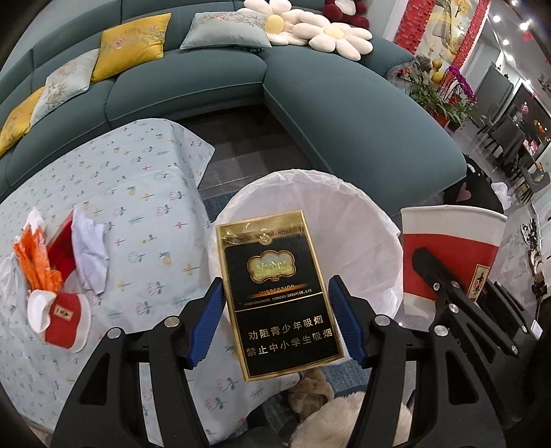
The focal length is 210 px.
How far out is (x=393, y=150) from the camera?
1.659 feet

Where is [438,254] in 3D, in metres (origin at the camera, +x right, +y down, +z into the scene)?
(0.112, 0.021, 0.114)

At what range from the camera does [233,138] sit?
0.997m

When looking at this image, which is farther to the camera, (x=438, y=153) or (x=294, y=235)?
(x=438, y=153)

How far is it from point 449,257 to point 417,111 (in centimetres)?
91.1

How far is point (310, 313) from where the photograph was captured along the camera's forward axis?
4.06 inches

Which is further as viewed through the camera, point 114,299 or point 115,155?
point 115,155

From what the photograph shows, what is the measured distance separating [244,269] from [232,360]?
146 millimetres

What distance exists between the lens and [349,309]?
0.269ft

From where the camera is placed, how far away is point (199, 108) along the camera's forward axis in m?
0.778

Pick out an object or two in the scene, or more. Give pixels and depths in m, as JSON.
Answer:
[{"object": "patterned cloth", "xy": [144, 192], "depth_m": 0.274}]

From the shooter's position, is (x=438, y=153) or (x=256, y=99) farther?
(x=256, y=99)

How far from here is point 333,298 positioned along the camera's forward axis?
0.103m

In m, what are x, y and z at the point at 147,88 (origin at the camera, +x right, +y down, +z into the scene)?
(-0.493, -0.521, 0.580)

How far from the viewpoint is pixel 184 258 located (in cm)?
23.7

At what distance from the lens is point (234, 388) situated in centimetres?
17.3

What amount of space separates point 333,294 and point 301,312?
0.75 inches
